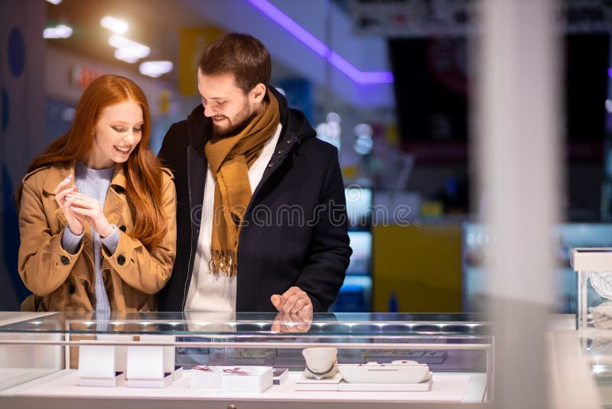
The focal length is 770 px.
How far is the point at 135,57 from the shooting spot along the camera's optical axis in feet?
21.6

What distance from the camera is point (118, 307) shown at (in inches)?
96.0

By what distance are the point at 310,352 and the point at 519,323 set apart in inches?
30.5

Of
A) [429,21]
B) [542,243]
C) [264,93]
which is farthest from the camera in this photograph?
[429,21]

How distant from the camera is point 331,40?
778cm

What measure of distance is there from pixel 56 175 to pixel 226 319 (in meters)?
0.90

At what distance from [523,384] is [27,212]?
1.78 meters

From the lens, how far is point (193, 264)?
99.0 inches

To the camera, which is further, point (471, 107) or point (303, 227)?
point (303, 227)

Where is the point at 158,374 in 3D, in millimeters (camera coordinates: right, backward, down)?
(-352, -1852, 407)

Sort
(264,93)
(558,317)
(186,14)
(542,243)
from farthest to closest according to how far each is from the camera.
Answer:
(186,14), (264,93), (558,317), (542,243)

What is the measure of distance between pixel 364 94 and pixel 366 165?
35.9 inches

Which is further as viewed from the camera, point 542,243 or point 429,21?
point 429,21

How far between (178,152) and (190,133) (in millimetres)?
78

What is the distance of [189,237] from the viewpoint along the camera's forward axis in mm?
2561

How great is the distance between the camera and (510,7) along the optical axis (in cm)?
112

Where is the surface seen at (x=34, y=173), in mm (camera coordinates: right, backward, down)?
(-883, -2512, -101)

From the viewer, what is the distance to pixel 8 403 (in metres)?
1.81

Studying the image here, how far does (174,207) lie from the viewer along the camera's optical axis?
101 inches

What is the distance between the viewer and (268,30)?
7.22 m

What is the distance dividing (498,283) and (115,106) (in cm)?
171

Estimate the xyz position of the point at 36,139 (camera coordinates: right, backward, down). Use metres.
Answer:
(-1.96, -5.61, -0.47)
